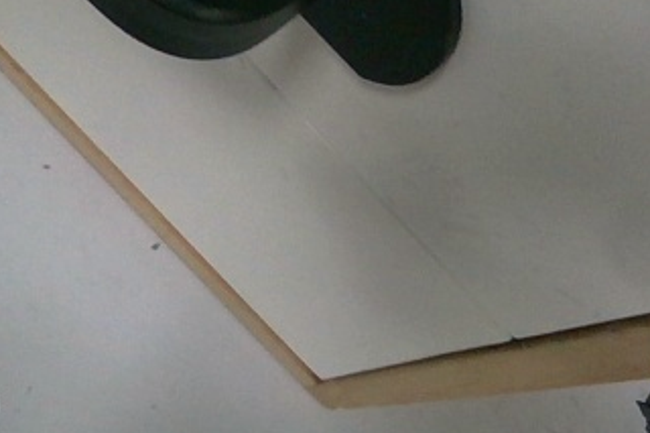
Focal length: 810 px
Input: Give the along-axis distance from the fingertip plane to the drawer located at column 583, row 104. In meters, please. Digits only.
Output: 0.024
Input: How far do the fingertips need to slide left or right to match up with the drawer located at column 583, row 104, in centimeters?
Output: 4.0 to the right
